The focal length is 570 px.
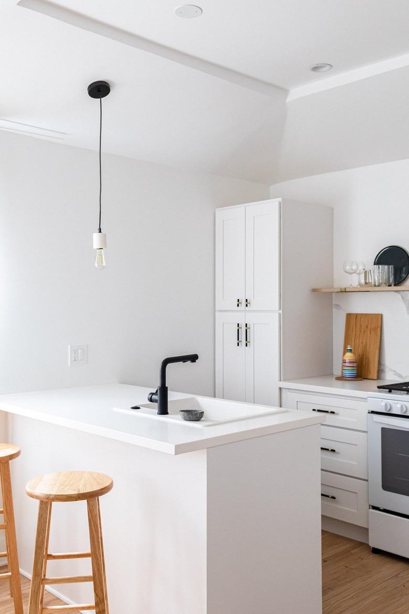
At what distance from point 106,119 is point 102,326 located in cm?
122

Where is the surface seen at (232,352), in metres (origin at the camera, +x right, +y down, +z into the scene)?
(0.20, 0.33, 4.10)

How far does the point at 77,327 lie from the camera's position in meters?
3.41

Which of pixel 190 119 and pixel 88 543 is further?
pixel 190 119

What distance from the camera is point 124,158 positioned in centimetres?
366

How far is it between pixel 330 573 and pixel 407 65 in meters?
2.63

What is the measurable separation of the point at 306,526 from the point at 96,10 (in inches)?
91.4

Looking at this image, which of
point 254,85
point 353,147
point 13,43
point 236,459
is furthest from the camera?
point 353,147

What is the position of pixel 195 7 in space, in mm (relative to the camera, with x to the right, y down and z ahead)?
(-36, -1239, 2361)

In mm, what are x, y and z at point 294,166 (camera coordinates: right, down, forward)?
(660, -1033, 4188)

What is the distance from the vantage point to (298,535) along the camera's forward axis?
91.6 inches

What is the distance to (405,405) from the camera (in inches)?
122

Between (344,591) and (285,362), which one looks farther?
(285,362)

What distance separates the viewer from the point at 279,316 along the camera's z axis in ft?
12.5

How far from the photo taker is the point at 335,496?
139 inches

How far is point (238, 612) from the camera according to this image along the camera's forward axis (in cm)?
208

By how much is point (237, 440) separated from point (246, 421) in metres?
0.24

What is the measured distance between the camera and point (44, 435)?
2867 mm

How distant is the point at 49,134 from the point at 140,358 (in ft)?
4.88

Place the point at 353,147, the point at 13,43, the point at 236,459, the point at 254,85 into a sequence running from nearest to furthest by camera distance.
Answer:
the point at 236,459
the point at 13,43
the point at 254,85
the point at 353,147

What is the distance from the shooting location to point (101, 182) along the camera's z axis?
140 inches

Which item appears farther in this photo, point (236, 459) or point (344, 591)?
point (344, 591)

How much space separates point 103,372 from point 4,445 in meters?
0.91
